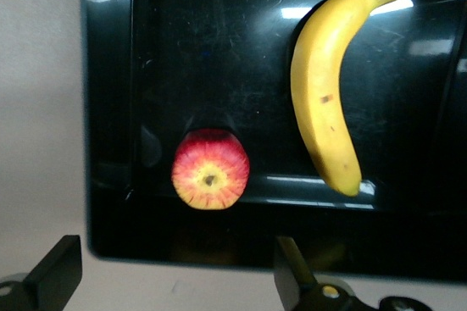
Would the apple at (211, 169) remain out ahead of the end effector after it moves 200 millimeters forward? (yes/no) no
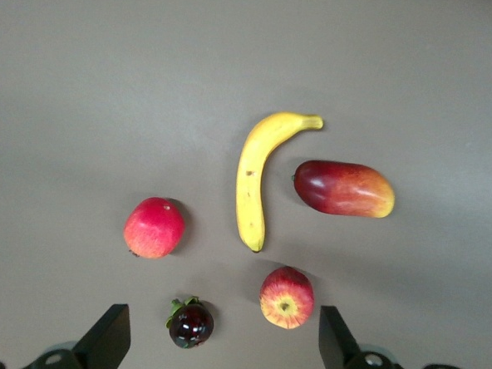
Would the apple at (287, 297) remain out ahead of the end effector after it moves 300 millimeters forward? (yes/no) no
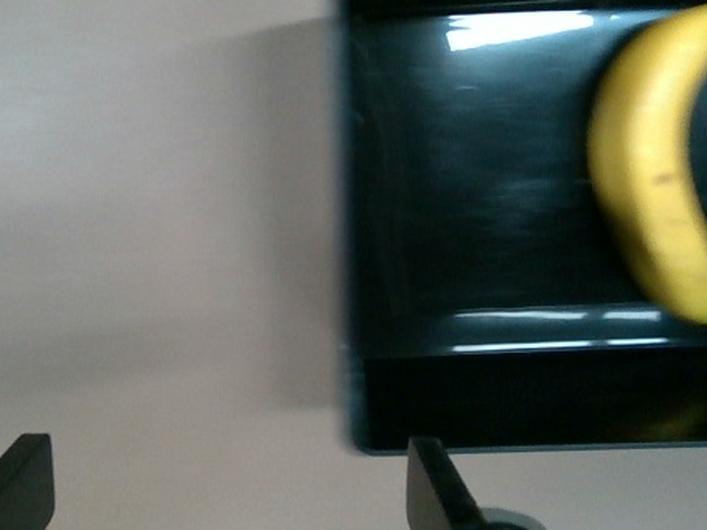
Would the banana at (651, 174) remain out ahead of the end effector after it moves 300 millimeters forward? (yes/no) no
